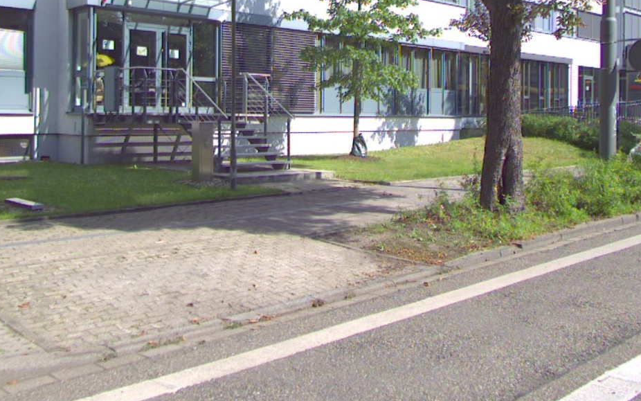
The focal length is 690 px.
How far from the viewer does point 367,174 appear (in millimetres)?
15286

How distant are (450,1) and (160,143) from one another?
1422 centimetres

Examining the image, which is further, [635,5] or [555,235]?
[635,5]

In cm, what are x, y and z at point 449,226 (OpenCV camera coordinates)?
(161, 30, 911)

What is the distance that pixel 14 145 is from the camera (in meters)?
19.7

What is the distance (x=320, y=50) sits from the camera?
18.6m

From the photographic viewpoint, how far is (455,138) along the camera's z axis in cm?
2411

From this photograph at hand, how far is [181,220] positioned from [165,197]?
71.5 inches

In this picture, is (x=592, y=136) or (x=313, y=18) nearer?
(x=313, y=18)

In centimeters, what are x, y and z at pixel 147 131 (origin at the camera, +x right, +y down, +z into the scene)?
(-451, -171, 1752)

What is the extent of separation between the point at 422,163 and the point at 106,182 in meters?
8.70

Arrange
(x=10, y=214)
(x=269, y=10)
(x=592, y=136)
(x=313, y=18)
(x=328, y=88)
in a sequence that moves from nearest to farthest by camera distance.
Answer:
(x=10, y=214) < (x=313, y=18) < (x=269, y=10) < (x=328, y=88) < (x=592, y=136)

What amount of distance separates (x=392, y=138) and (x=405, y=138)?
755 mm

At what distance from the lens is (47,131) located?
1725cm

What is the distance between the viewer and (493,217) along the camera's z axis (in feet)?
31.3

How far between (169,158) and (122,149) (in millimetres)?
1207

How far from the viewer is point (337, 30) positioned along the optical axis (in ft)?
61.2

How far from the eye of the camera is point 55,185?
39.1 ft

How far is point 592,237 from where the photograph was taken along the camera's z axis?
9.08m

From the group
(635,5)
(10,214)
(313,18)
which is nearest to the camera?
(10,214)

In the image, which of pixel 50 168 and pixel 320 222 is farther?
pixel 50 168

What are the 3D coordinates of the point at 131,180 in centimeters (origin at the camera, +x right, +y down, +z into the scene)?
(-360, -35, 1282)

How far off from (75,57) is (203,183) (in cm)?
662
